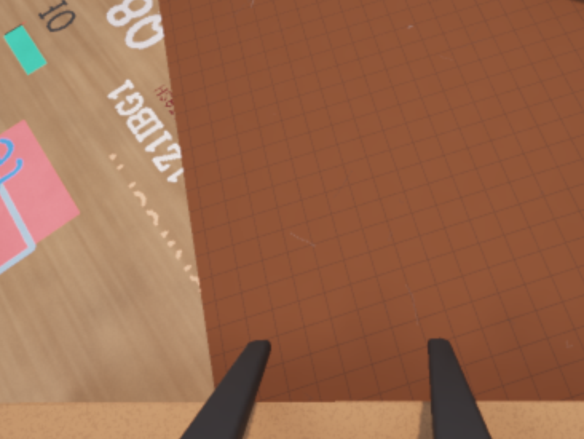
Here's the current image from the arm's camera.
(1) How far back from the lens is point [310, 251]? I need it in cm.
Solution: 23.5 centimetres.
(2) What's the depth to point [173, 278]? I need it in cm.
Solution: 24.9 centimetres.
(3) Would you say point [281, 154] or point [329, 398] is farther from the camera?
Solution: Point [281, 154].
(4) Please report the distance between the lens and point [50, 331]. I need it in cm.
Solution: 25.5 centimetres.
